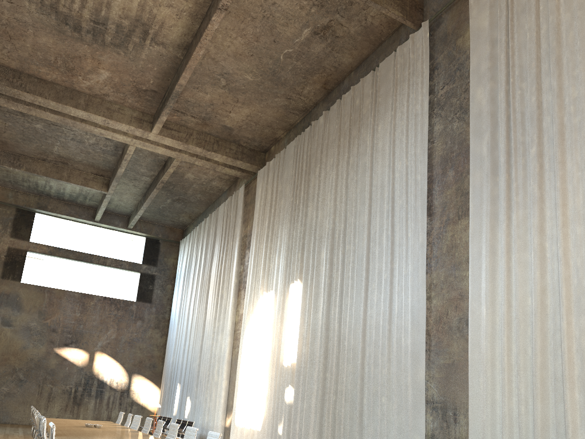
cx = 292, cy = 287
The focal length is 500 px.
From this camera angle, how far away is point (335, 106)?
12174 millimetres

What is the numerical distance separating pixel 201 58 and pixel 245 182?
18.9 ft

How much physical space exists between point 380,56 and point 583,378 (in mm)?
8235

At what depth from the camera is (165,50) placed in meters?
11.8

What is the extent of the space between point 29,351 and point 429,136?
1819 cm

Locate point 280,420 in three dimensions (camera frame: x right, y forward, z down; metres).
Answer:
(-0.27, 11.69, 3.09)

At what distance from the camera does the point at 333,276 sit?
10844mm

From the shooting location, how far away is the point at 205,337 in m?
17.7

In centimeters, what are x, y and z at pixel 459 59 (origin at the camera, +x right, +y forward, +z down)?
(289, 872, -396)

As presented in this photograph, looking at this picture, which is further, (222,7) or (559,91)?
(222,7)

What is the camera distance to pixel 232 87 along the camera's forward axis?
42.7ft

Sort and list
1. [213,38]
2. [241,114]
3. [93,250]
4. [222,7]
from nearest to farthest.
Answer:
[222,7] < [213,38] < [241,114] < [93,250]

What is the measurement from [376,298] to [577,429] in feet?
13.9

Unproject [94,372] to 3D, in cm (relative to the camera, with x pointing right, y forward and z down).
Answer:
(-846, 2145, 365)

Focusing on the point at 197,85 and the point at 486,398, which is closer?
the point at 486,398

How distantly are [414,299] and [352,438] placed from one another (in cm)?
283

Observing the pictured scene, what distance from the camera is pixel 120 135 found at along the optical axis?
14.8 meters

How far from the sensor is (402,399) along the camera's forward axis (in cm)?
819

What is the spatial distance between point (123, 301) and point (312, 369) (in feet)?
46.7

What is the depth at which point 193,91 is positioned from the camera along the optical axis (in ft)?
43.7

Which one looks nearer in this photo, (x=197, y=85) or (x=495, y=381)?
(x=495, y=381)

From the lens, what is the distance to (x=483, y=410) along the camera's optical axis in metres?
6.71

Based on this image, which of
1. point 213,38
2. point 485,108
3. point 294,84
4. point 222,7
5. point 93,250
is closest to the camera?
point 485,108
